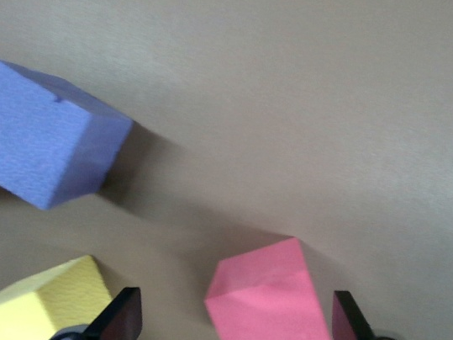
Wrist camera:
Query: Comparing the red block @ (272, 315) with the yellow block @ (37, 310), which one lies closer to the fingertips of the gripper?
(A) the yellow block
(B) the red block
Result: B
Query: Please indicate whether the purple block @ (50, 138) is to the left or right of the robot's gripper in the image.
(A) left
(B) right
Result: A
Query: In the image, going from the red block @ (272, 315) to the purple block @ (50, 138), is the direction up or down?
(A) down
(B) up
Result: B
